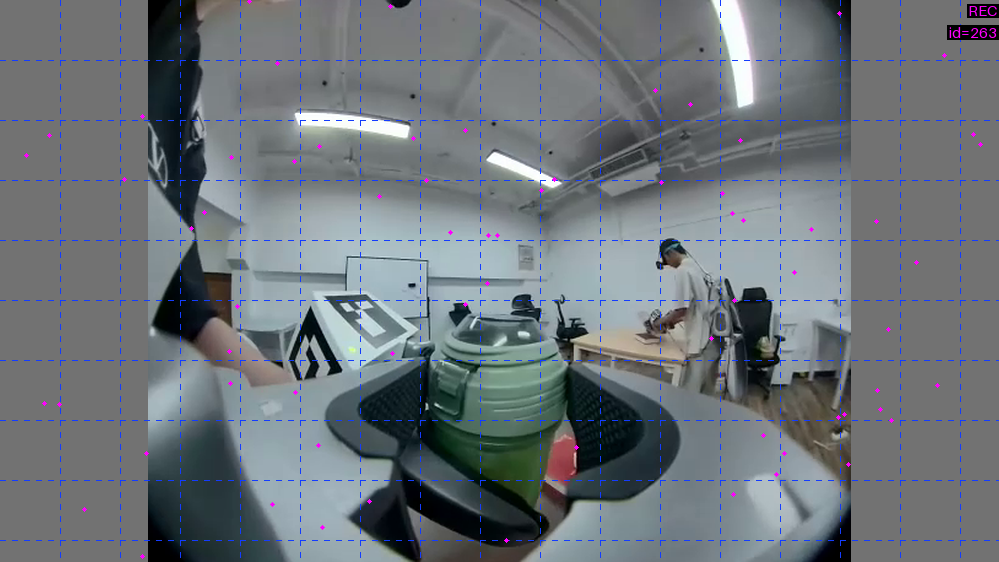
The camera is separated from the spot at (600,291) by 3.41 meters.
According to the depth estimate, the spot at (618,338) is 1.67 meters from the camera.
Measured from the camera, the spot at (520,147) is 2.54 meters away.
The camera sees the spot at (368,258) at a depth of 2.44 meters.
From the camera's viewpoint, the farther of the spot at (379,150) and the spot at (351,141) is the spot at (379,150).
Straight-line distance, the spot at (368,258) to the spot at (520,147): 2.95 meters.
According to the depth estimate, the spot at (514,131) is 2.22 meters from the camera.
